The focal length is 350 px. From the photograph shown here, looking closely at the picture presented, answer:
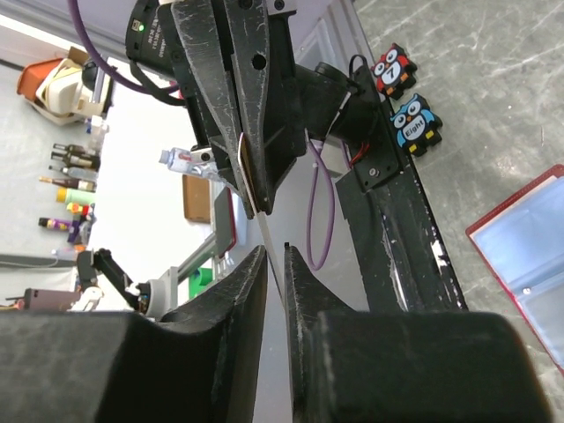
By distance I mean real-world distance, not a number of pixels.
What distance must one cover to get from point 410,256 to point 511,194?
128 millimetres

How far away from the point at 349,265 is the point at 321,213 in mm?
107

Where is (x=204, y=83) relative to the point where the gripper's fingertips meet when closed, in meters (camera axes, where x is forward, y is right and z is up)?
(0.030, -0.039, 0.084)

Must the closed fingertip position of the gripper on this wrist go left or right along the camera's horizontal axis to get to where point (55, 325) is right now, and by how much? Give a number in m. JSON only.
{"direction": "left", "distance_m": 0.017}

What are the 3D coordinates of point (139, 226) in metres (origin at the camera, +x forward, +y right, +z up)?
(2.293, -0.988, -0.108)

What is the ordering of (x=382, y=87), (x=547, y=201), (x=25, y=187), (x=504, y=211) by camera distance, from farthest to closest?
(x=25, y=187) → (x=382, y=87) → (x=504, y=211) → (x=547, y=201)

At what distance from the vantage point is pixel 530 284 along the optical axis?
0.302m

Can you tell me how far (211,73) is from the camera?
180 mm

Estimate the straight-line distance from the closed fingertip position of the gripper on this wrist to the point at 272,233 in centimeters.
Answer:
52.2

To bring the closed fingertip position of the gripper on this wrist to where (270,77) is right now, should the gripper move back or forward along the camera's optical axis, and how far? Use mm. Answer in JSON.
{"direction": "forward", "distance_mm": 47}

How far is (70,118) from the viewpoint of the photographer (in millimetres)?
2574

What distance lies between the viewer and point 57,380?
0.030 meters

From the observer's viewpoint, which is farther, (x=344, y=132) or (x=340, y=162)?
(x=340, y=162)

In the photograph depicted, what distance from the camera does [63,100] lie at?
8.097 ft

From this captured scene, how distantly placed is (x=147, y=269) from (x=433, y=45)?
2140 mm

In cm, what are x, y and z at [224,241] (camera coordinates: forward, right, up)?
(74.0, -13.7, -6.7)

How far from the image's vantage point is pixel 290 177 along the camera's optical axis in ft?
2.140

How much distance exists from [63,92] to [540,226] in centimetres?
293.6

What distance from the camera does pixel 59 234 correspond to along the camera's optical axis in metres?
2.226

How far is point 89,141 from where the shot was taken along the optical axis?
8.411ft

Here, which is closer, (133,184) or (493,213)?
(493,213)

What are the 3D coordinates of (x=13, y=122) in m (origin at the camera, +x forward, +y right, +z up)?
(2.407, -1.931, 0.617)

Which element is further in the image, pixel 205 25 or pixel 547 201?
pixel 547 201

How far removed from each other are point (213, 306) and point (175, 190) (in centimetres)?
257.9

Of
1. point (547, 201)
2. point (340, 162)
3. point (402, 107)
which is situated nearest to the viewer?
point (547, 201)

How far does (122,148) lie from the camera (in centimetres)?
247.6

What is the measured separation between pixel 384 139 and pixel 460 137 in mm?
101
